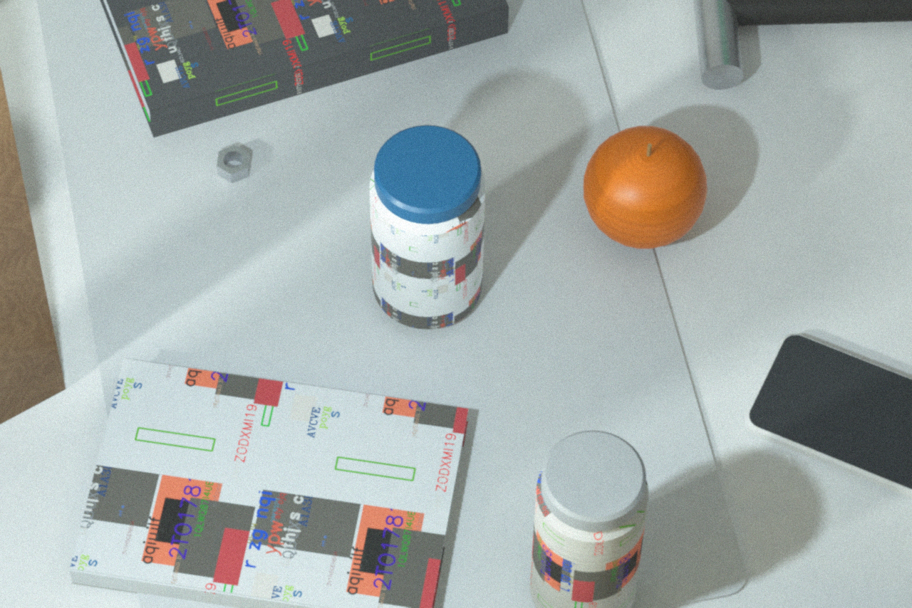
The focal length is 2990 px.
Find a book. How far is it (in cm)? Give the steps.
Location: (268, 493)
Edge pixels: (94, 470), (449, 522)
Size in the image = √((449 - 94)² + (522 - 470)²) = 359 px
Real size ≈ 20.6 cm
Distance = focal length × real size / size in the image = 2990 × 20.6 / 359 = 171.6 cm
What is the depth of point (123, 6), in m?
1.88
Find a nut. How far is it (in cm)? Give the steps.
Location: (233, 156)
Edge pixels: (231, 182), (236, 145)
Size in the image = √((236 - 231)² + (182 - 145)²) = 37 px
Real size ≈ 2.4 cm
Distance = focal length × real size / size in the image = 2990 × 2.4 / 37 = 193.9 cm
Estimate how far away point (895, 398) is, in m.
1.76
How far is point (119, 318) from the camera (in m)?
1.79
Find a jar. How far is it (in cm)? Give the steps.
Location: (588, 523)
Edge pixels: (534, 516), (644, 524)
Size in the image = √((644 - 534)² + (524 - 516)²) = 110 px
Real size ≈ 5.9 cm
Distance = focal length × real size / size in the image = 2990 × 5.9 / 110 = 160.4 cm
